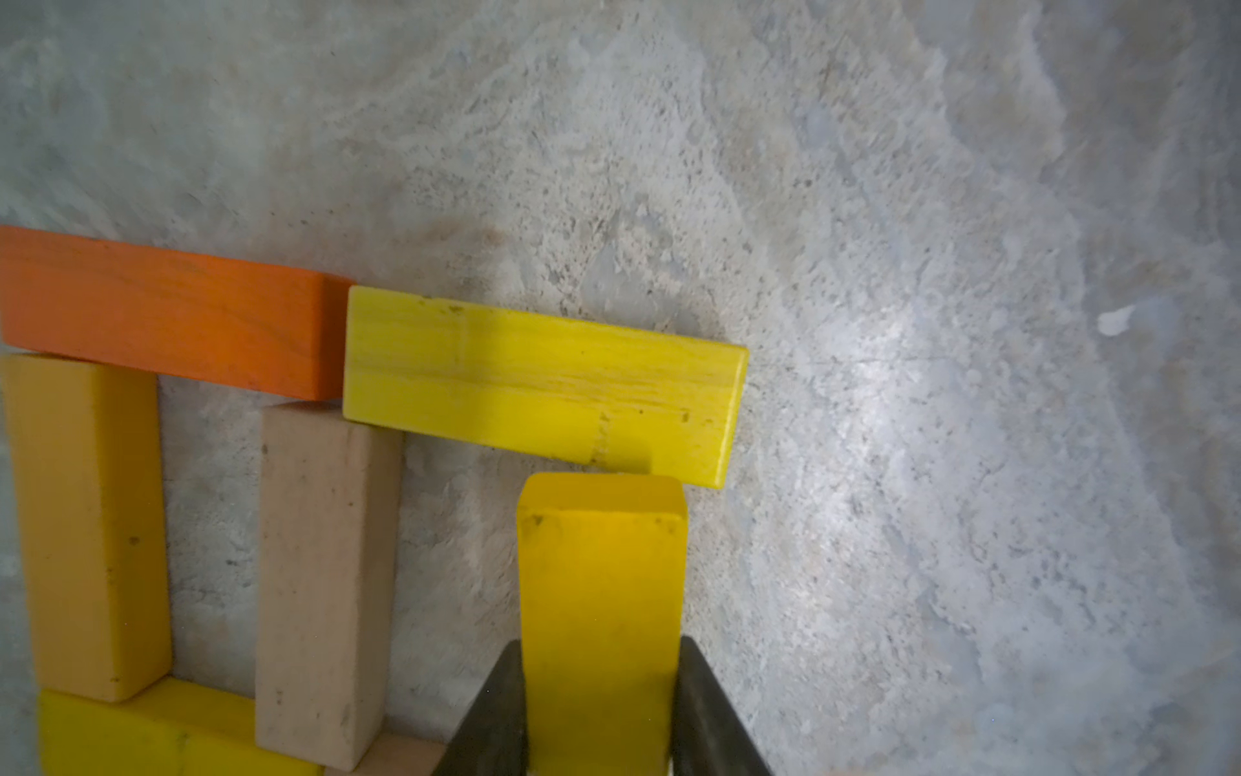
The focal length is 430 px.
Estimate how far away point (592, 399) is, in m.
0.091
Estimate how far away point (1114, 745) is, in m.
0.104
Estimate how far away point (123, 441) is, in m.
0.112
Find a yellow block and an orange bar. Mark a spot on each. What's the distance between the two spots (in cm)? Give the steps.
Yellow block: at (622, 399), depth ≈ 9.0 cm
Orange bar: at (226, 321), depth ≈ 9.9 cm
Gap in the image plane ≈ 9.1 cm
Depth gap = 9.9 − 9.0 = 0.9 cm
Distance = √(gap in the image plane² + depth gap²) = √(9.1² + 0.9²) = 9.1 cm
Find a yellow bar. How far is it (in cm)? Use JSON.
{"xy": [183, 731], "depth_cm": 11.9}
